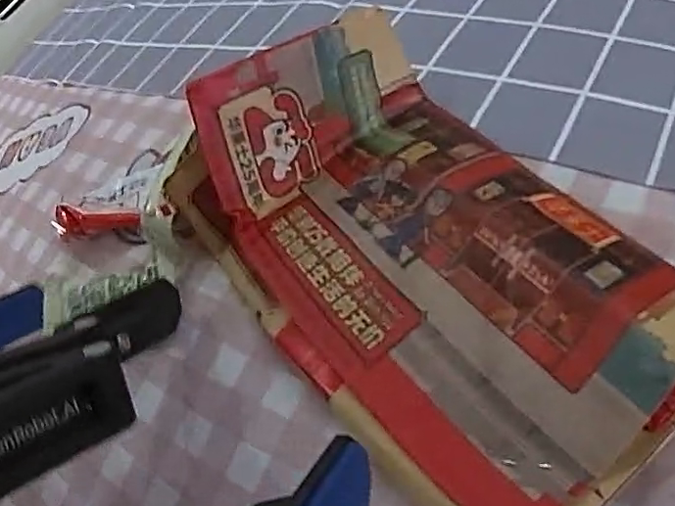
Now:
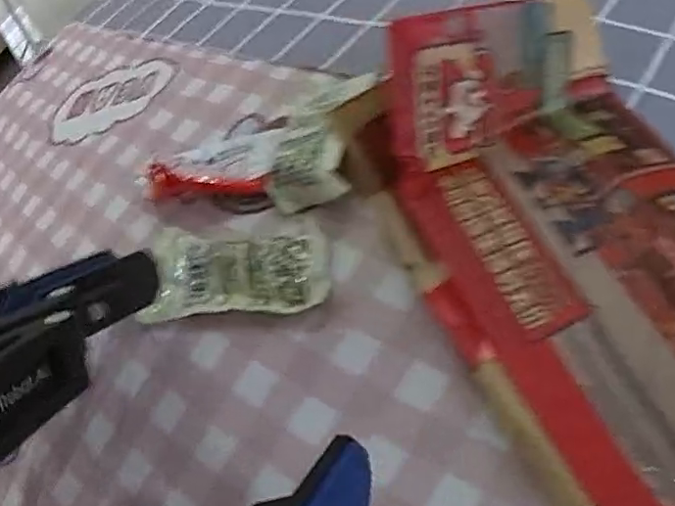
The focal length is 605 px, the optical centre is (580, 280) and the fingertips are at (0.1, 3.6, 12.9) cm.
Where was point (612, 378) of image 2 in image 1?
[455, 378]
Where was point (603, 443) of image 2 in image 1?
[459, 444]
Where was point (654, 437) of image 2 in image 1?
[506, 428]
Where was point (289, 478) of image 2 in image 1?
[175, 488]
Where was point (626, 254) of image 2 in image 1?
[450, 253]
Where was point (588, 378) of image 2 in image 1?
[431, 383]
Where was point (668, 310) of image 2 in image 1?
[497, 299]
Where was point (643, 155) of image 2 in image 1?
[457, 152]
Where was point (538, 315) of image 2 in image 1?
[375, 333]
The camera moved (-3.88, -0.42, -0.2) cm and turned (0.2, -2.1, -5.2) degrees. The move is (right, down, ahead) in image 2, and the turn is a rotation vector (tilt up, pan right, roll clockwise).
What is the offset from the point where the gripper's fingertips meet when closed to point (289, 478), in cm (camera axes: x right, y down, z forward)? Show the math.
Same point in image 1: (175, 488)
Lens distortion: too large to triangulate
Depth: about 15.0 cm
Right of the camera: about -8.2 cm
Down from the camera: about 5.6 cm
From the fingertips = (right, down, depth) - fingertips = (-8.2, 5.6, 15.0) - (0.1, 3.6, 12.9) = (-8.3, 2.0, 2.1) cm
Between the fingers? no
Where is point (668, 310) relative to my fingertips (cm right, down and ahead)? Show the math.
Same point in image 1: (497, 299)
Lens distortion: small
With the camera's turn undone = (497, 299) rotated by (-0.2, 2.1, 5.2) degrees = (518, 294)
Disparity in x = 518 - 668 = -150 px
Pixels from centre = 518 - 580 = -62 px
Depth = (focal length * move right - pixels from centre * move ahead) / disparity = (605 * (-3.88) - (-62) * (-0.2)) / (-150) = (-2347.4 - 12.4) / (-150) = -2359.8 / (-150) = 15.7 cm
Right of the camera = (x - centre x) * depth / focal length = (668 - 580) * 15.7 / 605 = 2.3 cm
Down from the camera = (y - centre y) * depth / focal length = (310 - 280) * 15.7 / 605 = 0.8 cm
From the fingertips = (right, down, depth) - fingertips = (2.3, 0.8, 15.7) - (0.1, 3.6, 12.9) = (2.2, -2.8, 2.8) cm
Between the fingers? no
